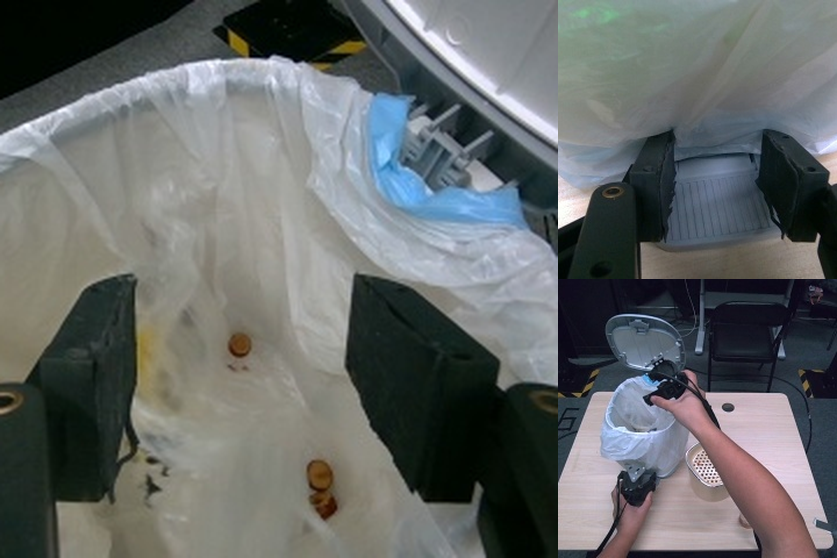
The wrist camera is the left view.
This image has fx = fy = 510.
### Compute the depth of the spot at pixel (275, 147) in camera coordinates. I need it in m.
About 0.224 metres.

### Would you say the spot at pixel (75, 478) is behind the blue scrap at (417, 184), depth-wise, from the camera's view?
No.

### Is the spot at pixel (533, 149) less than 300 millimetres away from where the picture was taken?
Yes.

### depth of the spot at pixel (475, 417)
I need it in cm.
About 7.6 centimetres.

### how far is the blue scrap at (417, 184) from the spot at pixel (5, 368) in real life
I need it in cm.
About 20.1 centimetres.

